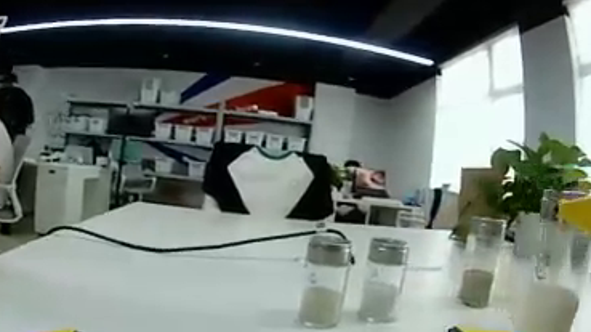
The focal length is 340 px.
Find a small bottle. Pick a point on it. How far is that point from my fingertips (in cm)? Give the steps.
Where the fingertips would meet: pixel (262, 316), depth ≈ 12.4 cm
Small bottle: pixel (327, 265), depth ≈ 31.7 cm
Forward = object depth − fingertip depth = 31.7 − 12.4 = 19.3 cm
Right of the fingertips ≈ 5.9 cm
Down from the fingertips ≈ 2.6 cm
Distance = √(forward² + right² + down²) = √(19.3² + 5.9² + 2.6²) = 20.3 cm
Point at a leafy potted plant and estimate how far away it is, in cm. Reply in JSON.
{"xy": [558, 166], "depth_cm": 69.5}
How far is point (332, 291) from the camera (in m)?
0.32
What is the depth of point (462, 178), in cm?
102.1
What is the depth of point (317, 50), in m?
4.43
